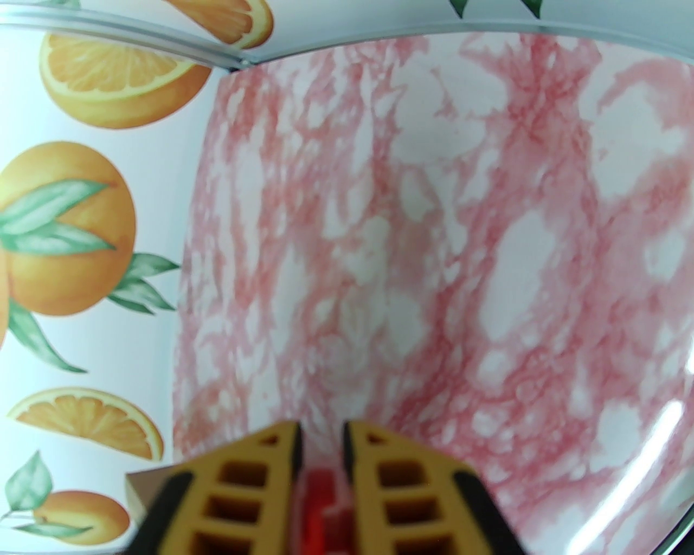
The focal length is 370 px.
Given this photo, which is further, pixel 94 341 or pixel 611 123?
pixel 94 341

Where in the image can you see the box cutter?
(320,504)

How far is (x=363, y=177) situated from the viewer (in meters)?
0.294

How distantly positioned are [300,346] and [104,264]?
0.360m

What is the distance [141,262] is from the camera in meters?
0.529

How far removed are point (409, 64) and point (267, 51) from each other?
12.43 inches

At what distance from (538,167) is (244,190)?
1.075ft

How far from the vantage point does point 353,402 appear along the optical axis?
0.962 feet

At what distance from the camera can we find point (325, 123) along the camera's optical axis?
32.8 centimetres

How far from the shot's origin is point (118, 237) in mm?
491

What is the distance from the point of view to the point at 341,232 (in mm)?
310

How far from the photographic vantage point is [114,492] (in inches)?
22.59

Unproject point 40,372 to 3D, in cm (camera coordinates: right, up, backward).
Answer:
(-48.2, -18.9, -43.3)

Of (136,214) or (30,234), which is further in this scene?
(136,214)

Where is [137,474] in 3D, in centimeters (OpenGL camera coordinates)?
(-21.7, -24.8, -31.4)

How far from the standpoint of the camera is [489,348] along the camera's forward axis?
21.4 centimetres

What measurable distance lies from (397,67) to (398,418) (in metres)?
0.288

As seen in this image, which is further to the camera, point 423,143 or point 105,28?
point 105,28
